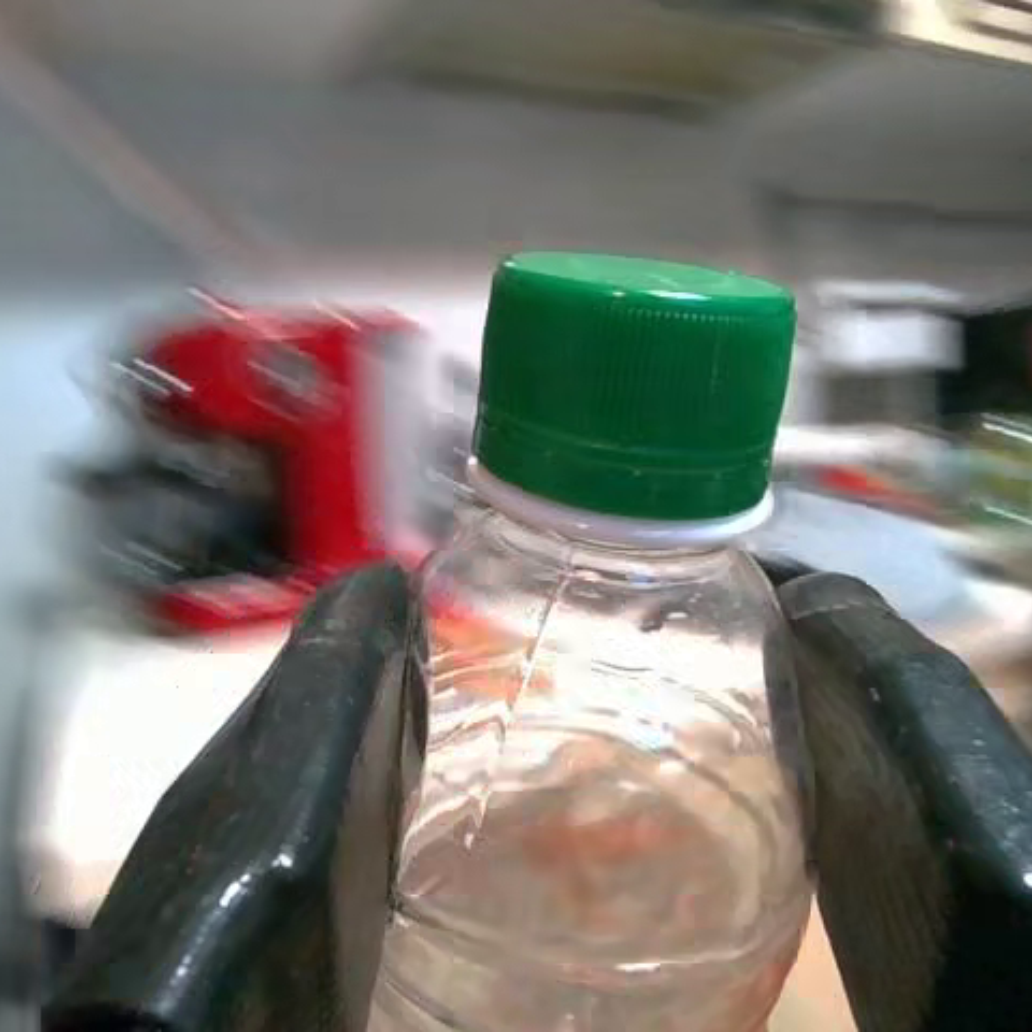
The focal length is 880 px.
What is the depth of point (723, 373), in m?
0.070
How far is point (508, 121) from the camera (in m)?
1.047
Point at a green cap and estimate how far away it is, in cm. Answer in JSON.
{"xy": [635, 375], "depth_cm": 7.0}
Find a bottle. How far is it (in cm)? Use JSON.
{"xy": [605, 871], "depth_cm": 8.8}
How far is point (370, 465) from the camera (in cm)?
82.4
